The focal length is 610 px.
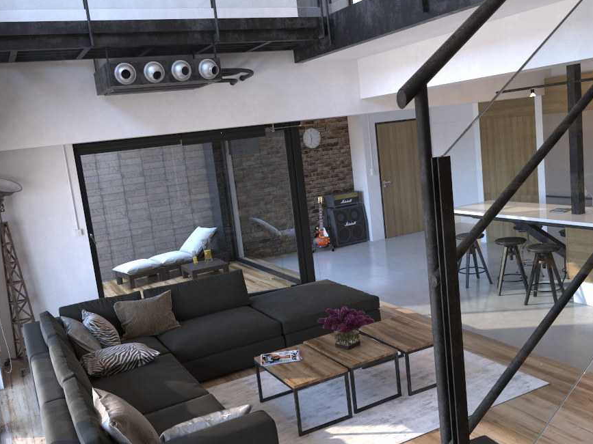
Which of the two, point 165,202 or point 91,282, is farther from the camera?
point 165,202

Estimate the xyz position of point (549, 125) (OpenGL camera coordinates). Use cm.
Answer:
(50, 19, -120)

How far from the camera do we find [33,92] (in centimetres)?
552

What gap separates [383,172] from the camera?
36.2ft

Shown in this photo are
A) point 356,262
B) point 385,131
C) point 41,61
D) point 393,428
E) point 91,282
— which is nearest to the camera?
point 393,428

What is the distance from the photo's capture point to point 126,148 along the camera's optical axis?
6.38 meters

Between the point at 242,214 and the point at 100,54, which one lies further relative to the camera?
the point at 242,214

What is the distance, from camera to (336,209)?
10.9m

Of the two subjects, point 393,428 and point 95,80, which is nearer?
point 393,428

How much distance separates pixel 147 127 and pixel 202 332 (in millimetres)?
2190

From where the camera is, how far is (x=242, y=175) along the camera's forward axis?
23.9 feet

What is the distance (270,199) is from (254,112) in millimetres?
1260

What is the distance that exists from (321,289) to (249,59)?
99.6 inches

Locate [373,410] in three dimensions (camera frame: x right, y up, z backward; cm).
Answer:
(52, -129, -410)

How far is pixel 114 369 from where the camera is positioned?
4323 mm

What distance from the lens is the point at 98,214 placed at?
705cm

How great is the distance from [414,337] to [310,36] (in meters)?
3.16

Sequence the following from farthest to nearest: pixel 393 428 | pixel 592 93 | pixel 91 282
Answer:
1. pixel 91 282
2. pixel 393 428
3. pixel 592 93

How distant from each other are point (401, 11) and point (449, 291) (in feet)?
13.9

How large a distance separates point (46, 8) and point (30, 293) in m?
2.74

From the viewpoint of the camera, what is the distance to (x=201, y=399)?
12.3 ft

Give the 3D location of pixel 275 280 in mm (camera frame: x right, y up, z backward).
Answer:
(-253, -726, -7512)

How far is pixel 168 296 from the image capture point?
5.40 meters
